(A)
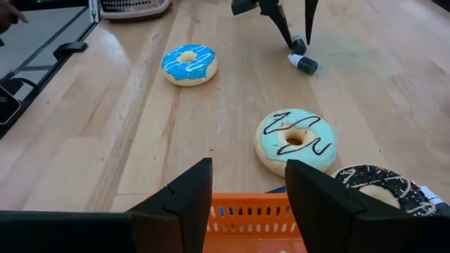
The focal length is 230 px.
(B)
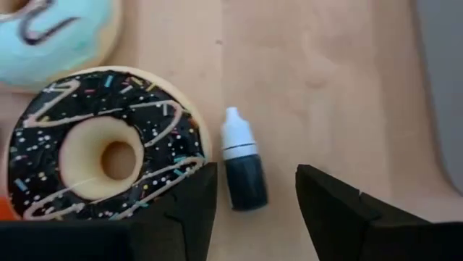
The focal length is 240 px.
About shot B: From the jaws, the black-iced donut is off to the left as seen in the photo.
